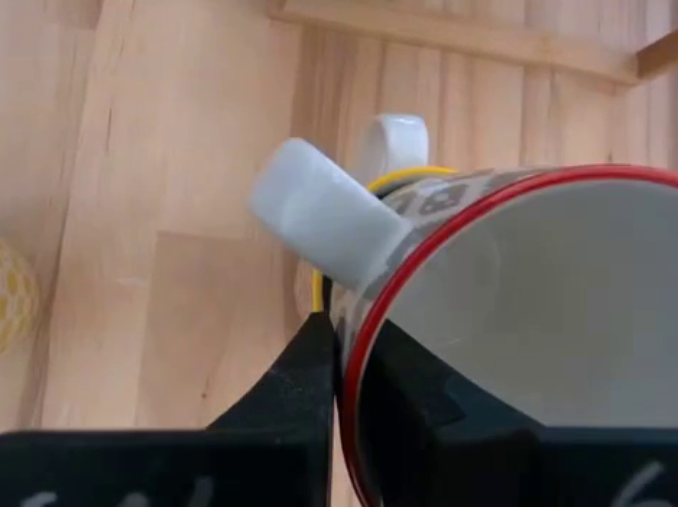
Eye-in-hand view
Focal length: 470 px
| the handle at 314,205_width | 0.016 meters |
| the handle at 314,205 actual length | 0.026 meters |
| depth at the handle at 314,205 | 0.080 meters |
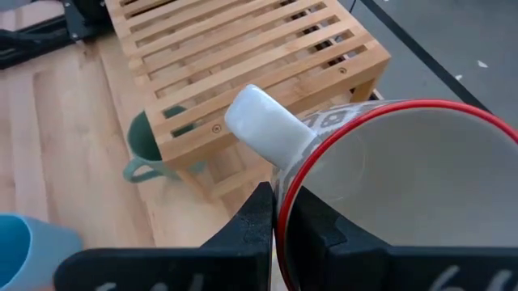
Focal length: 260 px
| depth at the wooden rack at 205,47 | 0.297 meters |
